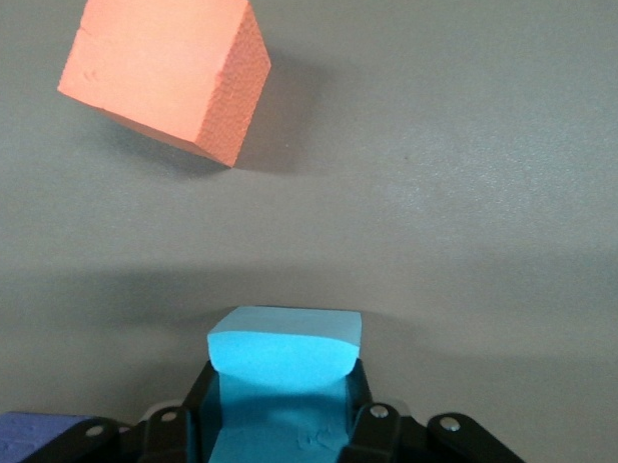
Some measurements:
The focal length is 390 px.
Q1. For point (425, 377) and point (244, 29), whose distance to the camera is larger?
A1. Point (425, 377)

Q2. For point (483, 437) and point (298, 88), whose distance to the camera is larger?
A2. Point (298, 88)

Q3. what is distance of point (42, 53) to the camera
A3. Roughly 21.8 centimeters

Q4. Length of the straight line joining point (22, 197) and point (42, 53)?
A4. Roughly 8.2 centimeters

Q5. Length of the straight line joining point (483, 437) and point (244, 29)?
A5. Roughly 16.4 centimeters

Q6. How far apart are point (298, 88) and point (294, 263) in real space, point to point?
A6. Roughly 9.4 centimeters

